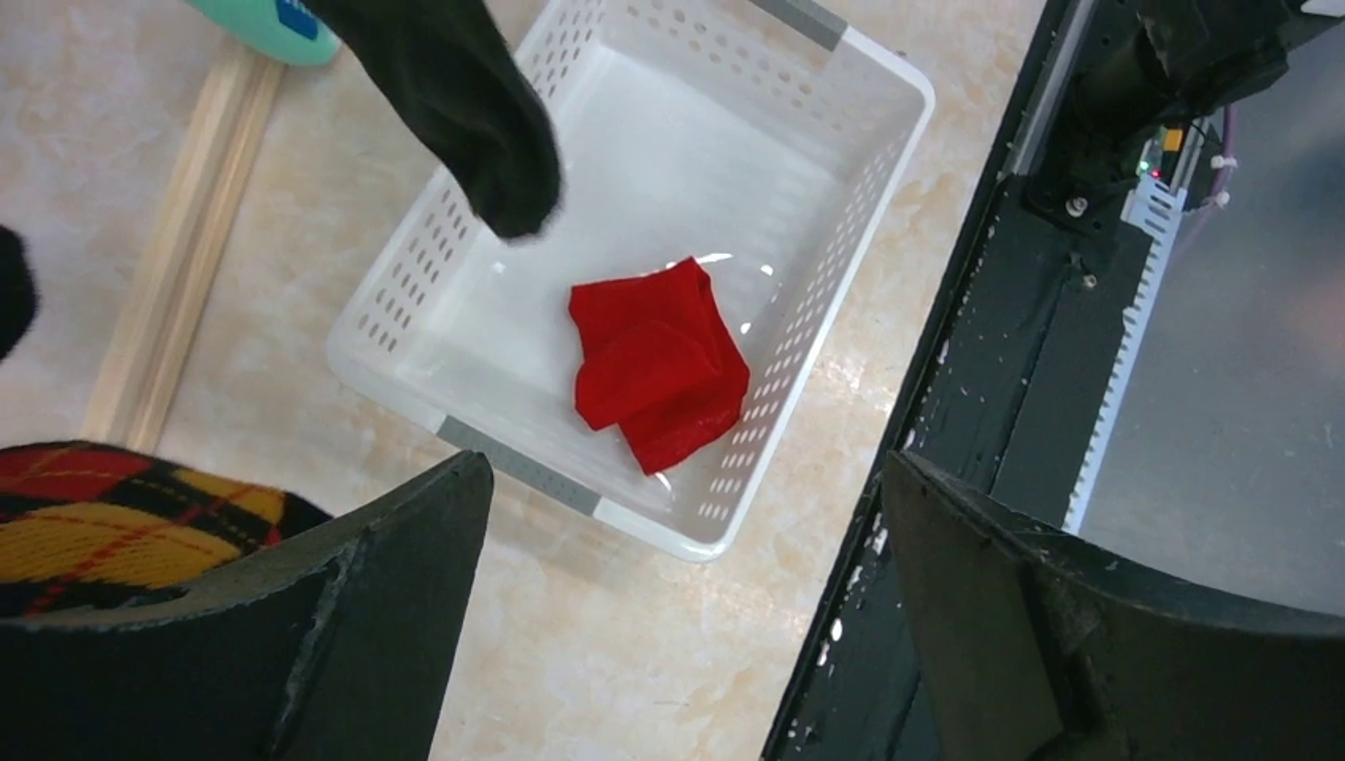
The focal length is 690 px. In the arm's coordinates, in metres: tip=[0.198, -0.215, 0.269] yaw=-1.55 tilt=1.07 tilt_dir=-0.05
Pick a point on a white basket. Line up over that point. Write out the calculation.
White basket: pixel (739, 114)
Going straight down, the gripper lands at: (626, 498)
Gap right in the image ≈ 0.070 m
Gap up in the image ≈ 0.249 m
Image right, in the arm's axes = (cos(yaw), sin(yaw)) = (cos(-1.55), sin(-1.55)) = (0.021, -1.000)
Image up, in the arm's axes = (-sin(yaw), cos(yaw)) = (1.000, 0.021)
Move = gap right × image right + gap up × image up = 0.070 × (0.021, -1.000) + 0.249 × (1.000, 0.021) = (0.250, -0.065) m
New position = tip + move = (0.198, -0.215) + (0.250, -0.065) = (0.448, -0.280) m
Length of the move = √(0.250² + (-0.065)²) = 0.258 m
Lined up to begin with (within 0.02 m)? 0.258 ≥ 0.02, so no
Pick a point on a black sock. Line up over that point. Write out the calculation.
Black sock: pixel (427, 43)
Going straight down, the gripper lands at: (626, 498)
Gap right in the image ≈ -0.057 m
Gap up in the image ≈ 0.089 m
Image right, in the arm's axes = (cos(yaw), sin(yaw)) = (cos(-1.55), sin(-1.55)) = (0.021, -1.000)
Image up, in the arm's axes = (-sin(yaw), cos(yaw)) = (1.000, 0.021)
Move = gap right × image right + gap up × image up = -0.057 × (0.021, -1.000) + 0.089 × (1.000, 0.021) = (0.088, 0.059) m
New position = tip + move = (0.198, -0.215) + (0.088, 0.059) = (0.286, -0.156) m
Length of the move = √(0.088² + 0.059²) = 0.106 m
Lined up to begin with (within 0.02 m)? 0.106 ≥ 0.02, so no
